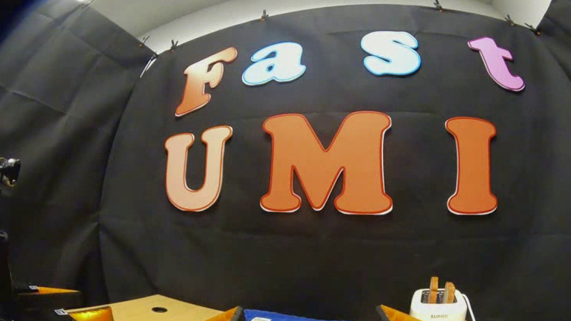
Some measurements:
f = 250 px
Q1. depth of the surface at (215, 197)
(Unit: meters)
A1. 0.706 m

Q2. hey which is further back, the surface at (105, 119) or the surface at (500, 216)
A2. the surface at (105, 119)

Q3. Tell which is farther away: the surface at (359, 126) or the surface at (286, 77).
A3. the surface at (286, 77)

Q4. Give me the range from the camera to the surface at (326, 174). (Unit: meters)
A4. 0.605 m

Q5. How far are the surface at (215, 197) and the surface at (500, 216) from each other in meters?
A5. 0.784 m

Q6. For this image, determine the depth of the surface at (369, 72). (Unit: meters)
A6. 0.684 m

Q7. Between the surface at (286, 77) and the surface at (359, 126), what's the distance in meters?
A7. 0.328 m

